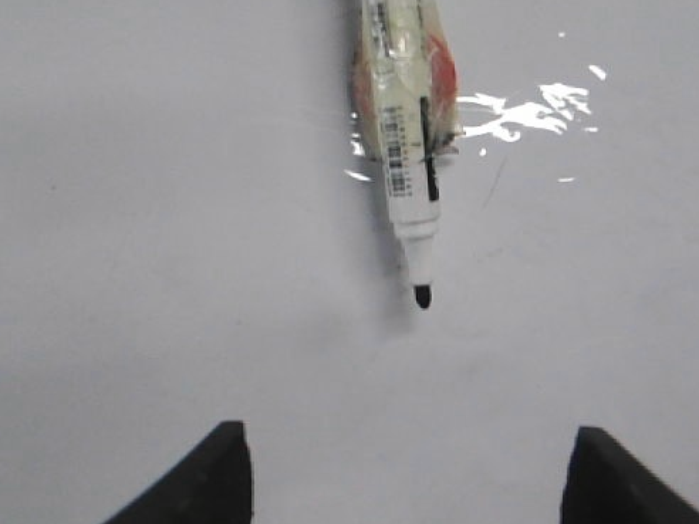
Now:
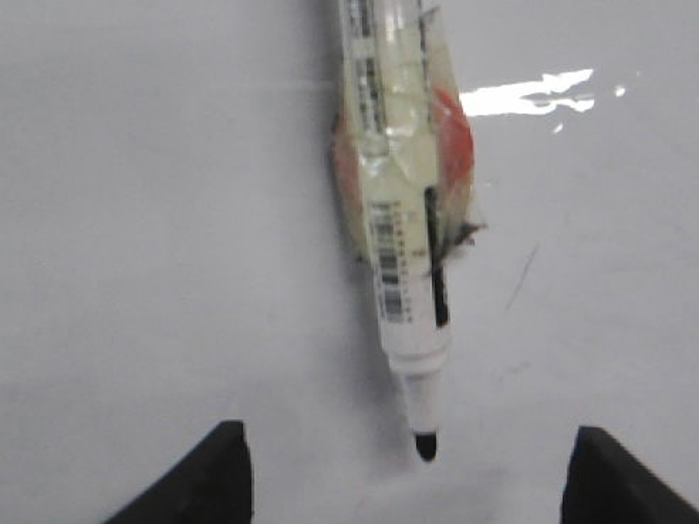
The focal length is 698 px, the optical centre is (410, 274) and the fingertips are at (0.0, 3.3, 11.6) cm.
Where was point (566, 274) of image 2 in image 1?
[527, 180]
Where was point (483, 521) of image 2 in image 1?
[469, 374]
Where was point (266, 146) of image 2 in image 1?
[304, 79]
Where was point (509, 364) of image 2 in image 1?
[486, 249]
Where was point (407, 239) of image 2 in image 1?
[408, 133]
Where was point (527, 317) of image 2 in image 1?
[499, 212]
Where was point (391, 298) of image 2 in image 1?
[396, 179]
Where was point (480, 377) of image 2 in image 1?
[464, 257]
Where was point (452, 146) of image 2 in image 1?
[440, 75]
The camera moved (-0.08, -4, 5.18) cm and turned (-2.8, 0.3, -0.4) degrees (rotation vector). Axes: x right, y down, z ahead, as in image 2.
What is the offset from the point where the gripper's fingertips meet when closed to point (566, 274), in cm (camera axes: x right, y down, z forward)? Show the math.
In image 1: (527, 180)
Lens distortion: small
Corrected for the turn = (527, 180) rotated by (2.8, -0.3, 0.4) degrees = (525, 146)
Disparity in y = 146 - 274 = -128 px
Pixels from centre = 146 - 274 = -128 px
Depth = (focal length * move down - pixels from centre * move ahead) / disparity = (698 * (-4) - (-128) * 5.18) / (-128) = (-2792 - (-663.04)) / (-128) = -2128.96 / (-128) = 16.6 cm
Right of the camera = (x - centre x) * depth / focal length = (566 - 410) * 16.6 / 698 = 3.7 cm
Down from the camera = (y - centre y) * depth / focal length = (274 - 274) * 16.6 / 698 = 0.0 cm
From the fingertips = (right, down, depth) - fingertips = (3.7, 0.0, 16.6) - (0.0, 3.3, 11.6) = (3.7, -3.3, 5.0) cm
Is that point where the fingertips would close? no
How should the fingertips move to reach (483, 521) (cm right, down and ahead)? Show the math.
In image 1: (469, 374)
Lens distortion: small
Corrected for the turn = (469, 374) rotated by (2.8, -0.3, 0.4) degrees = (464, 340)
Disparity in y = 340 - 521 = -181 px
Pixels from centre = 340 - 274 = 66 px
Depth = (focal length * move down - pixels from centre * move ahead) / disparity = (698 * (-4) - 66 * 5.18) / (-181) = (-2792 - 341.88) / (-181) = -3133.88 / (-181) = 17.3 cm
Right of the camera = (x - centre x) * depth / focal length = (483 - 410) * 17.3 / 698 = 1.8 cm
Down from the camera = (y - centre y) * depth / focal length = (521 - 274) * 17.3 / 698 = 6.1 cm
From the fingertips = (right, down, depth) - fingertips = (1.8, 6.1, 17.3) - (0.0, 3.3, 11.6) = (1.8, 2.8, 5.7) cm
Is that point where the fingertips would close? no
